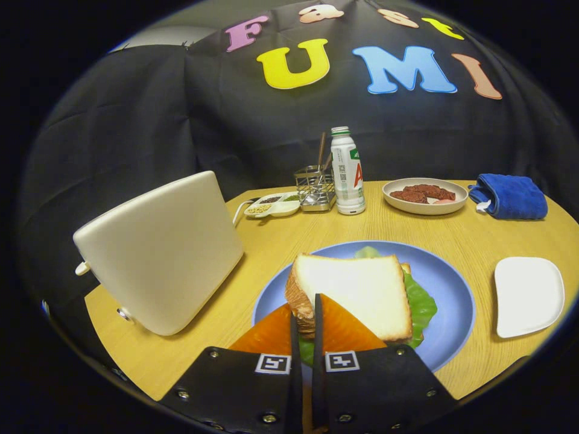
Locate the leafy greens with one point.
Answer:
(420, 304)

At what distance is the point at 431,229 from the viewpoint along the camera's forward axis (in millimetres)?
273

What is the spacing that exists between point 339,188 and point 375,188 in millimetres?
199

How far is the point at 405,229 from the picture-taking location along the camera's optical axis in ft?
0.981

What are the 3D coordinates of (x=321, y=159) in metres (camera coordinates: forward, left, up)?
(0.487, -0.079, 0.172)

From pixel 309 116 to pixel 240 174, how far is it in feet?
1.429

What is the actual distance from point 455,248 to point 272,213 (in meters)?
0.391

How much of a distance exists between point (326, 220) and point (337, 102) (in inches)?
20.71

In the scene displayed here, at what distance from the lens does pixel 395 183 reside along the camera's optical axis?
45.2 cm

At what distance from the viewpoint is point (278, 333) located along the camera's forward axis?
9.3 centimetres

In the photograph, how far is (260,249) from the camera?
35.3cm

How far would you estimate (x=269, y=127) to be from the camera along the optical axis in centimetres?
72.5

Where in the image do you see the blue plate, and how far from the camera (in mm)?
[450, 301], 125 mm

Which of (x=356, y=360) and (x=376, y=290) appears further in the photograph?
(x=376, y=290)

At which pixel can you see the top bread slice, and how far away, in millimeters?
(357, 289), 140 millimeters

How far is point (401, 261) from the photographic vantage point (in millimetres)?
208

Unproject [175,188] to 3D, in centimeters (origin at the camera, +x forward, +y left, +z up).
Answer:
(20.4, 13.5, 4.0)

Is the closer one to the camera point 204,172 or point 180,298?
point 180,298

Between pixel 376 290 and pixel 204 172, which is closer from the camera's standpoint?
pixel 376 290

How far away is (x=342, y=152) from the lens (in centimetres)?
35.4
